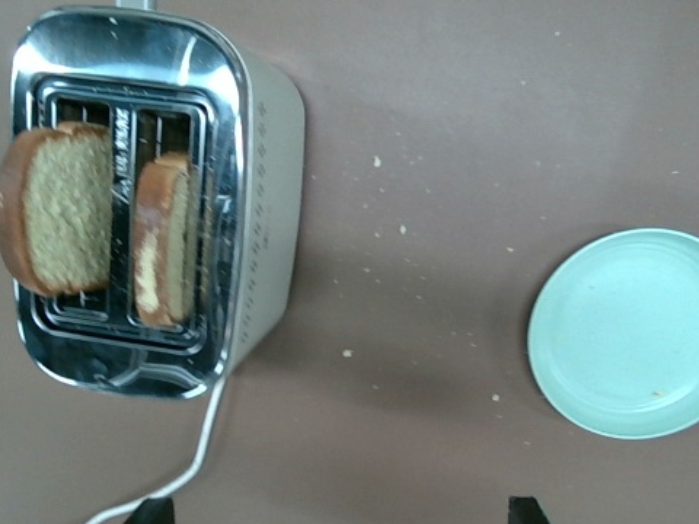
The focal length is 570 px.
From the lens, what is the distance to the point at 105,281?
394 mm

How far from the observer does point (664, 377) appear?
1.661 feet

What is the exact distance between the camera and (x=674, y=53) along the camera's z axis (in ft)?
1.535

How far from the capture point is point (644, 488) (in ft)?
1.751

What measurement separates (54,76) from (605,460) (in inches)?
22.01

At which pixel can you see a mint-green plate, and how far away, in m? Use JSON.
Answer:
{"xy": [640, 331], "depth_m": 0.503}

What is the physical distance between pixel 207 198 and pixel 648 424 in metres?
0.444

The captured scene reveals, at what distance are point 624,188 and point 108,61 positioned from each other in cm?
41.5

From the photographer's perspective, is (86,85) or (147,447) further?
(147,447)

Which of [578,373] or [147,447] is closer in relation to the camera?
[578,373]

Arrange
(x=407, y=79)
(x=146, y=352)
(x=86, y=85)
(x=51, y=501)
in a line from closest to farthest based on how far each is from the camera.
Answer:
(x=86, y=85)
(x=146, y=352)
(x=407, y=79)
(x=51, y=501)

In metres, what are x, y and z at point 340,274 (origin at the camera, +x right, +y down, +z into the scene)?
(-0.008, 0.012, 0.537)

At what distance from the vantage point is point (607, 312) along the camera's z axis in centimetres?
50.4

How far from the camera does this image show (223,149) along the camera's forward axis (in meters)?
0.349

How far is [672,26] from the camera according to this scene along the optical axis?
46.5 centimetres

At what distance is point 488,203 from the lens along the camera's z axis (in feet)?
1.668

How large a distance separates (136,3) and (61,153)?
0.122 metres

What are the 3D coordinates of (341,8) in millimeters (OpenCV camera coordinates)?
(-6, -218, 498)
